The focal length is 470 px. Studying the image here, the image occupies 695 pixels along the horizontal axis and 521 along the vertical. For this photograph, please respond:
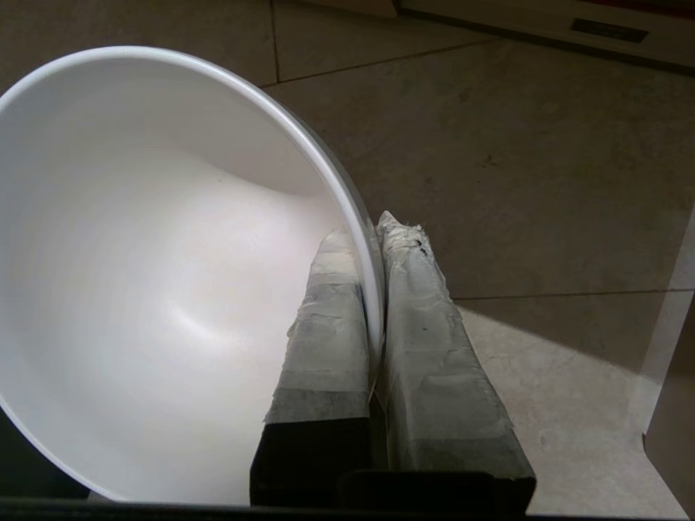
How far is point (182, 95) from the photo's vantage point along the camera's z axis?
126 mm

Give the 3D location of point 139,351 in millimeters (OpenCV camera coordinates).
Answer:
(-72, 32, 159)

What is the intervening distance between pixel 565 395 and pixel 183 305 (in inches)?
23.14

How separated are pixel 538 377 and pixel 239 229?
0.57 metres

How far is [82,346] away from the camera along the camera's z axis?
0.15m

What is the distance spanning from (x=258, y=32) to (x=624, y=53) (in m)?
0.50

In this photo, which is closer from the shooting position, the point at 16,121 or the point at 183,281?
the point at 16,121

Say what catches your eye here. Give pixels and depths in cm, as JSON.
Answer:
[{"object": "dish", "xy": [142, 275], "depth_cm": 16.2}]

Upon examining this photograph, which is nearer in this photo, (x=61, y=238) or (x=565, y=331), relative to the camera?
(x=61, y=238)

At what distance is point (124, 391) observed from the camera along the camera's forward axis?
0.15 m

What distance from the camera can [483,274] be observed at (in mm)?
637

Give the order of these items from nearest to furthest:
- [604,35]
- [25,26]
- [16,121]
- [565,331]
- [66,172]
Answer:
[16,121]
[66,172]
[604,35]
[565,331]
[25,26]

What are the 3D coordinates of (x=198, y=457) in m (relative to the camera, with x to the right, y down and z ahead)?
(-0.047, 0.062, 0.145)

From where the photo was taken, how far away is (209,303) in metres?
0.17

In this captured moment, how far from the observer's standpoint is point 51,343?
5.67 inches

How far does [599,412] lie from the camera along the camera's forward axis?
0.61 meters

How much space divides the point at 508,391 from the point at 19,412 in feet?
1.99

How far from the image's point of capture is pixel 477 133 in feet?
2.07
